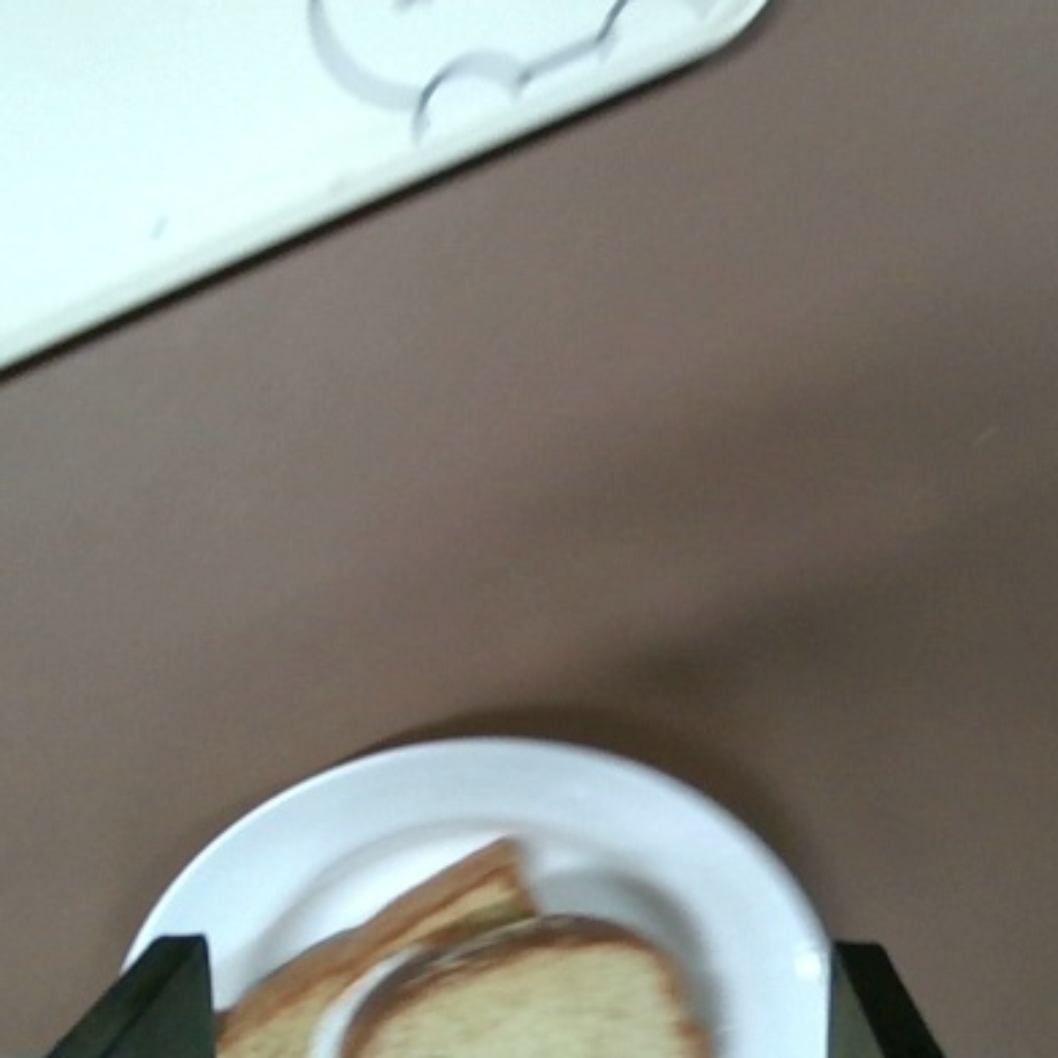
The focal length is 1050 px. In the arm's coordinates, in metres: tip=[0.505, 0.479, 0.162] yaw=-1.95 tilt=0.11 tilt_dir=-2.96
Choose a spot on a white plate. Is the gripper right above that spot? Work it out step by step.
White plate: at (661, 821)
Where the gripper would land: (527, 664)
Error right in the image ≈ 0.039 m
Error up in the image ≈ -0.042 m
Image right, in the arm's axes = (cos(yaw), sin(yaw)) = (cos(-1.95), sin(-1.95)) = (-0.370, -0.929)
Image up, in the arm's axes = (-sin(yaw), cos(yaw)) = (0.929, -0.370)
Move = error right · image right + error up · image up = 0.039 · (-0.370, -0.929) + (-0.042) · (0.929, -0.370) = (-0.053, -0.021) m
Goal = tip + move = (0.505, 0.479) + (-0.053, -0.021) = (0.452, 0.458) m
Distance to move = √((-0.053)² + (-0.021)²) = 0.057 m
Lined up (within 0.02 m)? 0.057 ≥ 0.02, so no
